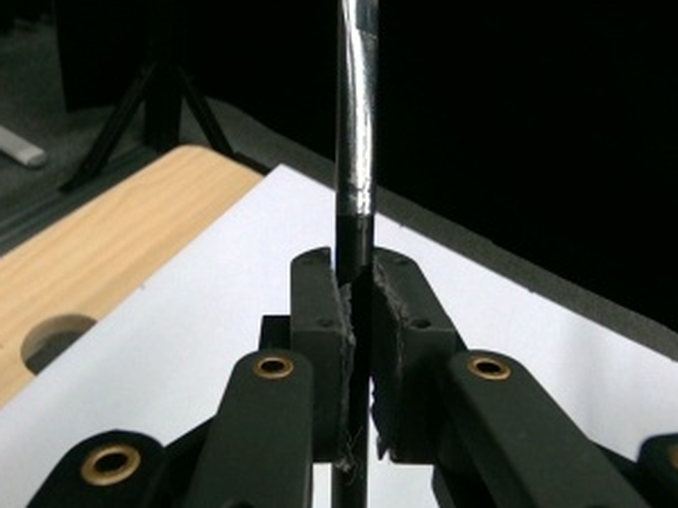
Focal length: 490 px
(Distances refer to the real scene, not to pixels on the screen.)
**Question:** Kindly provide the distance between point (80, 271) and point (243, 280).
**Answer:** The distance from point (80, 271) to point (243, 280) is 116 mm.

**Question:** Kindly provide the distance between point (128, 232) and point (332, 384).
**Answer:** The distance from point (128, 232) to point (332, 384) is 342 mm.

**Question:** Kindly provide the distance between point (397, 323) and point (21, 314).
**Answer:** The distance from point (397, 323) to point (21, 314) is 305 mm.

